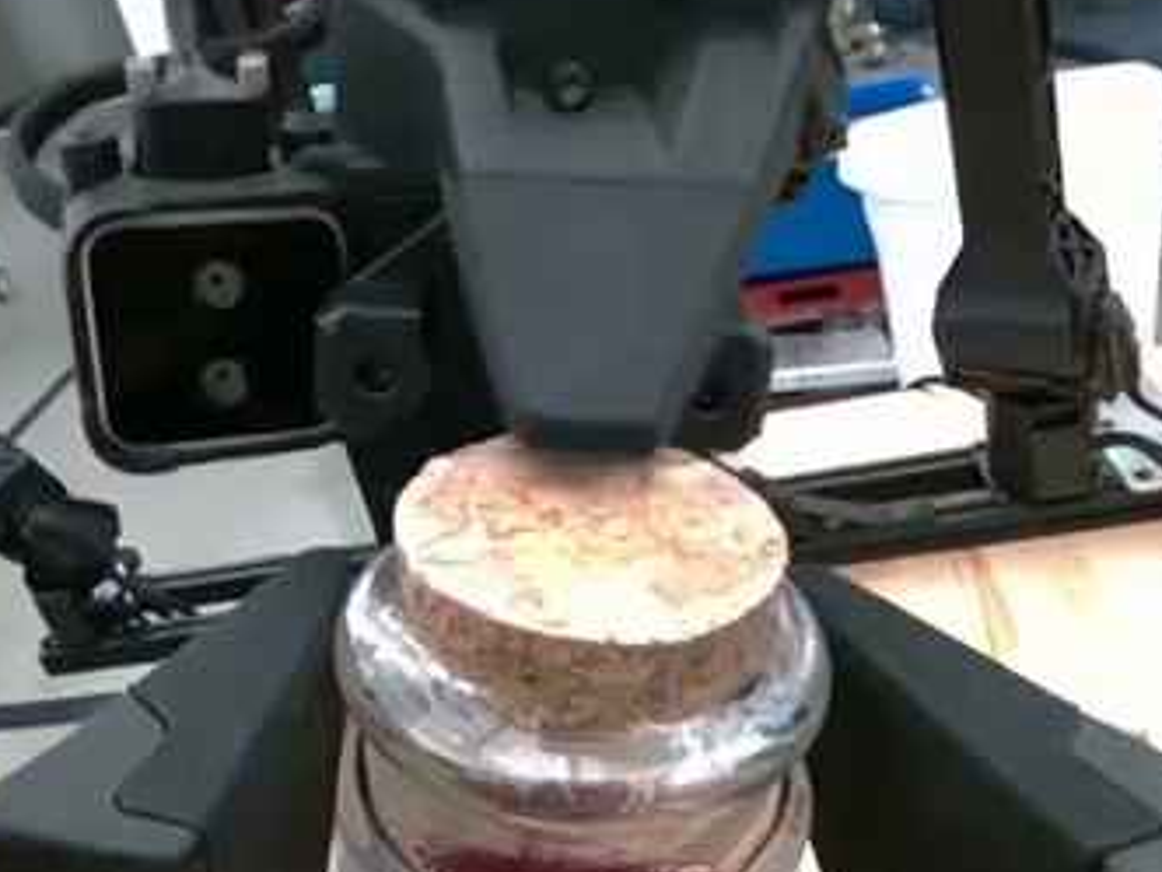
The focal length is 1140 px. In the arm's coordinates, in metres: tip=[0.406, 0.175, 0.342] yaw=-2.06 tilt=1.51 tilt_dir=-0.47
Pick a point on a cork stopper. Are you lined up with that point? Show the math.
Cork stopper: pixel (589, 565)
Where the gripper would land, going straight down: (573, 606)
Gap right in the image ≈ 0.003 m
Gap up in the image ≈ -0.019 m, ignoring height (the point only appears above the landing spot because of the viewpoint)
Image right, in the arm's axes = (cos(yaw), sin(yaw)) = (cos(-2.06), sin(-2.06)) = (-0.470, -0.883)
Image up, in the arm's axes = (-sin(yaw), cos(yaw)) = (0.883, -0.470)
Move = gap right · image right + gap up · image up = 0.003 · (-0.470, -0.883) + (-0.019) · (0.883, -0.470) = (-0.018, 0.006) m
New position = tip + move = (0.406, 0.175) + (-0.018, 0.006) = (0.388, 0.181) m
Length of the move = √((-0.018)² + 0.006²) = 0.019 m
Lined up (within 0.02 m)? 0.019 < 0.02, so yes
